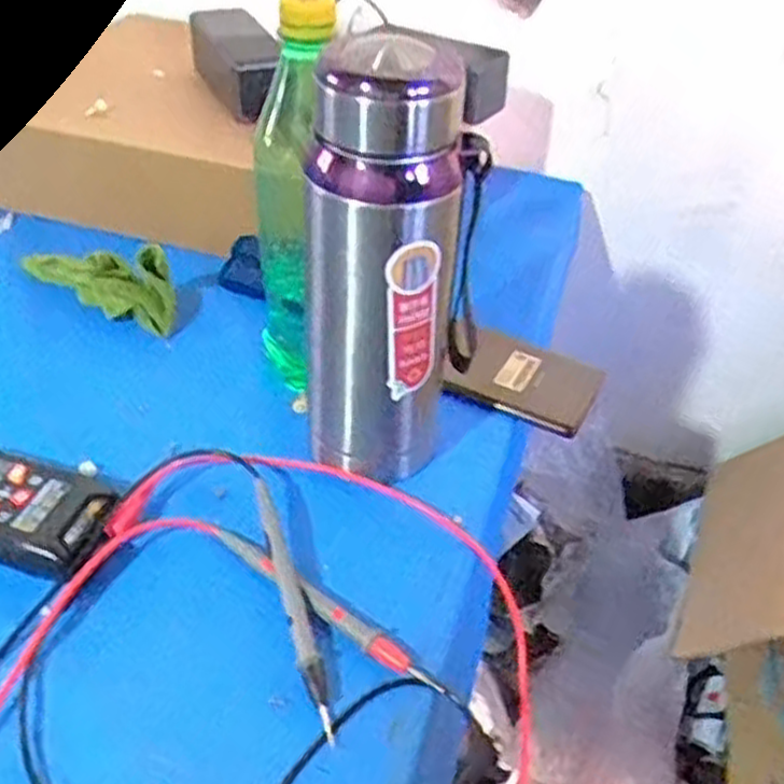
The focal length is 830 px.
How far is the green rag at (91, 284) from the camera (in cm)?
60.9
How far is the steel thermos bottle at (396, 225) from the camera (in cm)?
44.0
